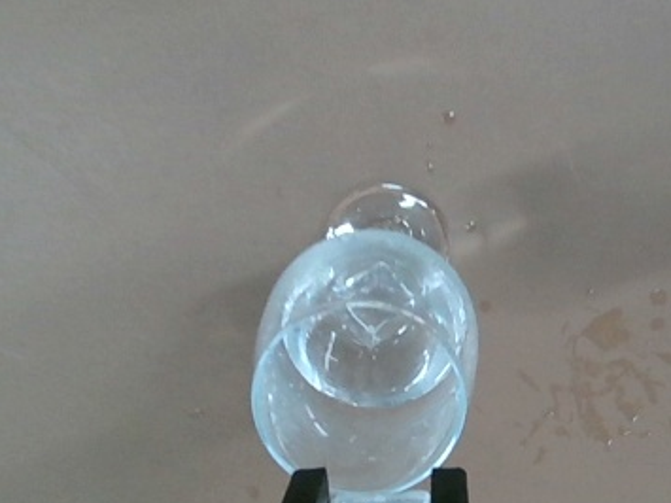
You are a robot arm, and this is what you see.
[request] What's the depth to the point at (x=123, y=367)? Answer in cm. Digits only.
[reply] 44.0
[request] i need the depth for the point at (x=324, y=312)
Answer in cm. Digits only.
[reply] 27.3
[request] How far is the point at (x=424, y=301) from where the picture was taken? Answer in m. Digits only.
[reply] 0.270
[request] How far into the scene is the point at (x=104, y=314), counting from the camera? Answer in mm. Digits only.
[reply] 434
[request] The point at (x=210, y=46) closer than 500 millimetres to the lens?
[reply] yes
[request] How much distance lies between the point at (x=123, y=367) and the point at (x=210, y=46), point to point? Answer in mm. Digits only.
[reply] 190
